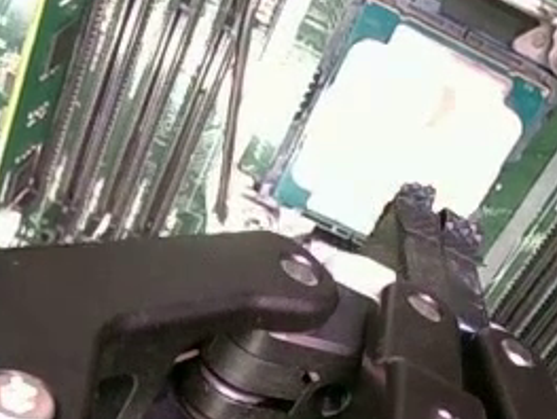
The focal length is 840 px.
(1) Give me the range from the camera to the spot at pixel (x=47, y=337). I need it in inches. No need to be exact.
Solution: 3 in
(2) between the spot at pixel (x=414, y=318) and the spot at pixel (x=450, y=113) which is further from camera
Solution: the spot at pixel (x=450, y=113)
(3) In this picture, how far from the camera is the spot at pixel (x=528, y=117)? I need it in inches. No need to be exact.
Solution: 7 in
(4) What's the depth of the spot at pixel (x=151, y=81) in this frame? I need it in inches. No need to be exact.
Solution: 8 in
(5) Find the distance between the spot at pixel (x=119, y=7) and the camera. I need it in inches. No need to be exact.
Solution: 8 in
(6) Tell me the distance from the camera to the spot at pixel (x=119, y=1). I need it in inches. No need to be exact.
Solution: 8 in
